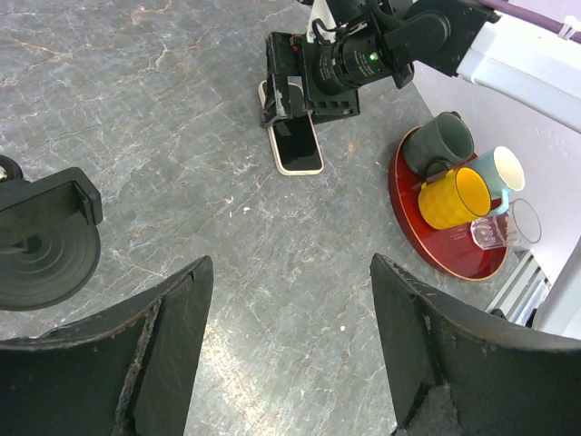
1. What's the distance between the gripper's fingertips and the phone seen at (293, 138) in centimeters? Roughly is fine.
Approx. 40 cm.
